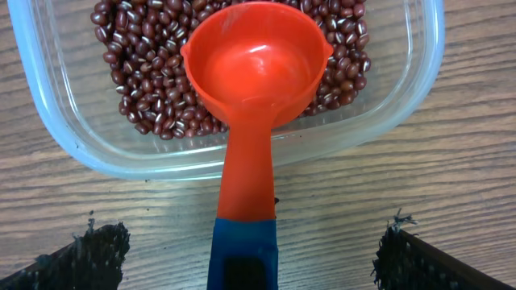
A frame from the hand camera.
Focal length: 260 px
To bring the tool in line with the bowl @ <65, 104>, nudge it left.
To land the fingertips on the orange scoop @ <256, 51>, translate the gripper 0mm to the right, 59mm up and 66mm forward.
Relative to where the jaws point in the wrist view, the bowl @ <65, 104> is 43mm up.
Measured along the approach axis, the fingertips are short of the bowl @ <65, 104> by 26mm.
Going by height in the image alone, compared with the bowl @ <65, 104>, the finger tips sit lower.
